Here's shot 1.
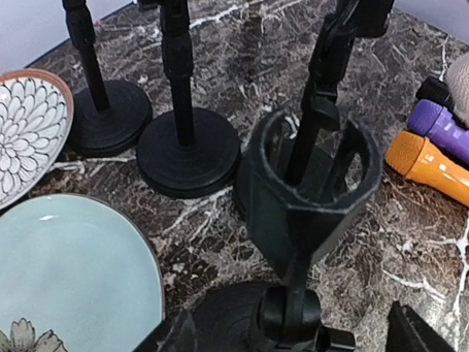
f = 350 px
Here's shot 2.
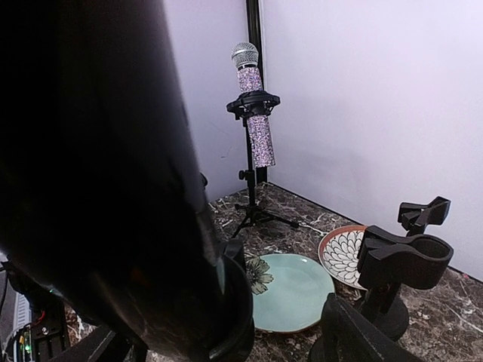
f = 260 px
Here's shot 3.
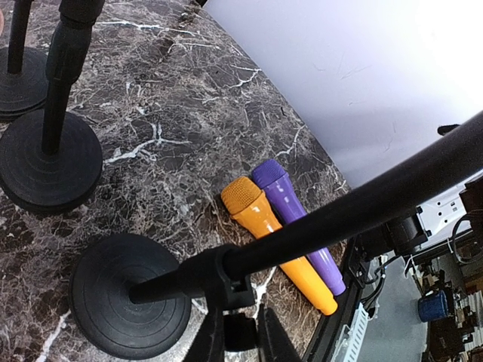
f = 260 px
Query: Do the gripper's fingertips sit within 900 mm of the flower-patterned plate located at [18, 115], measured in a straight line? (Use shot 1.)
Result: yes
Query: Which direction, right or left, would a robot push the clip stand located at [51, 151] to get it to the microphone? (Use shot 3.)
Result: right
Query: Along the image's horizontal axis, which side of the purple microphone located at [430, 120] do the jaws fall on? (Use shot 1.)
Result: left
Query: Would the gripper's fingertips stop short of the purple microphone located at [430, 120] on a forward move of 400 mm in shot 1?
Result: no
